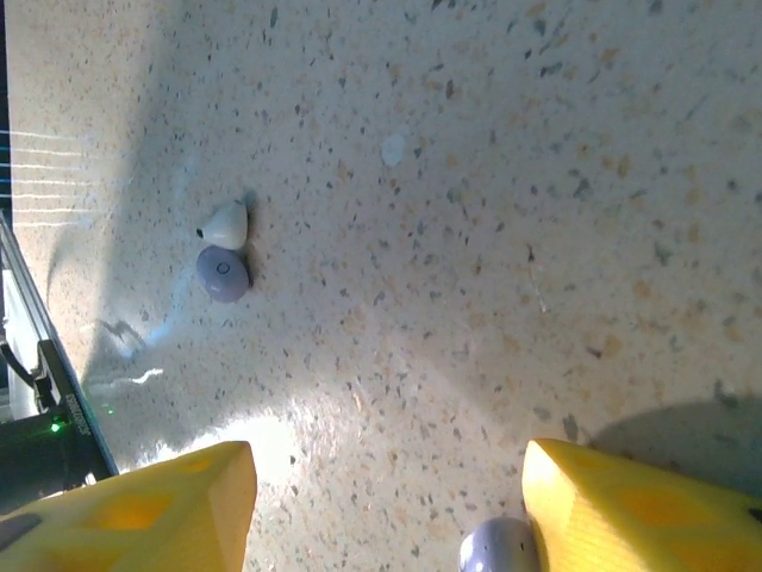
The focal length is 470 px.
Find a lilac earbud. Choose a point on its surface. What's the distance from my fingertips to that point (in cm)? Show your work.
Where the fingertips would meet: at (389, 464), depth ≈ 9.3 cm
Lilac earbud: at (498, 552), depth ≈ 8.8 cm
Ahead = object depth - fingertip depth = 8.8 - 9.3 = -0.5 cm
Right of the fingertips ≈ 2.1 cm
Down from the fingertips ≈ 1.5 cm
Distance = √(ahead² + right² + down²) = √((-0.5)² + 2.1² + 1.5²) = 2.6 cm
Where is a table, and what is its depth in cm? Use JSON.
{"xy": [501, 238], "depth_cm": 9.5}
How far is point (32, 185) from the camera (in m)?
0.392
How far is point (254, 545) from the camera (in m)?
0.186
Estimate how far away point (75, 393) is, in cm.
36.9
